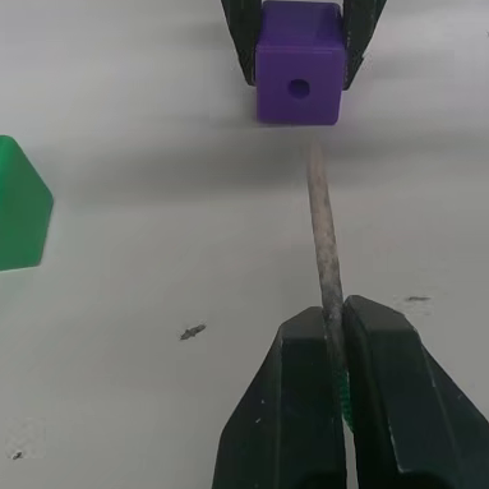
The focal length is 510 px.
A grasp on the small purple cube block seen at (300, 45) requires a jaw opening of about 3 centimeters.
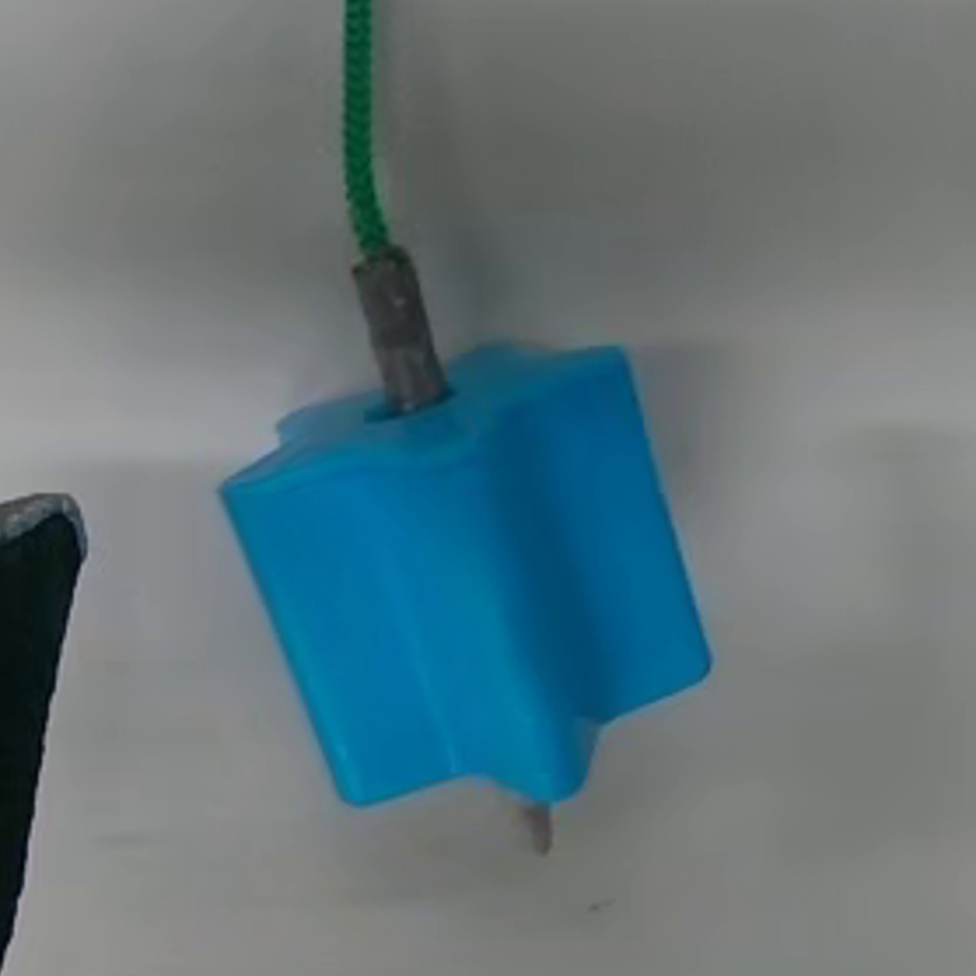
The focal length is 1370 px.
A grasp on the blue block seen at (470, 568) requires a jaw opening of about 3 centimeters.
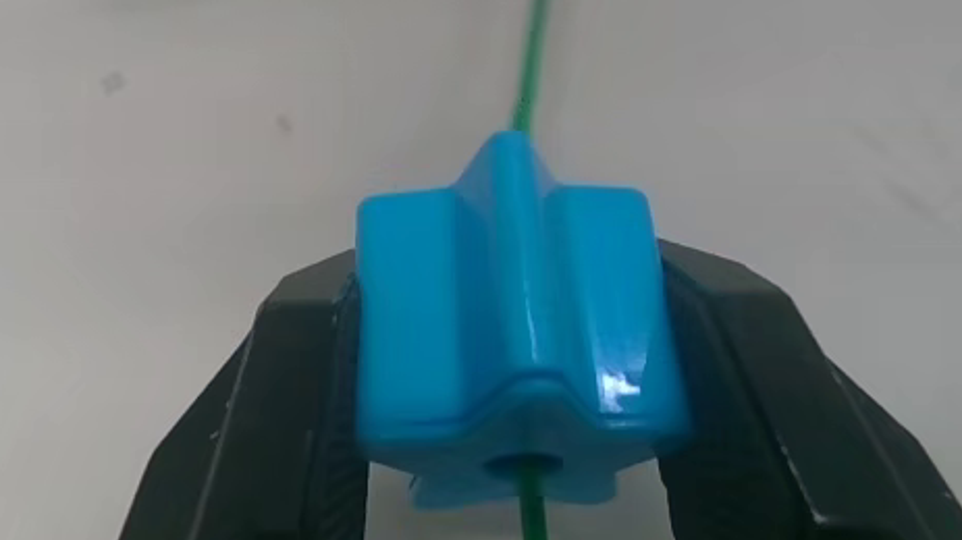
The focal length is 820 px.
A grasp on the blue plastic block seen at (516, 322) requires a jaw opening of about 3 centimeters.
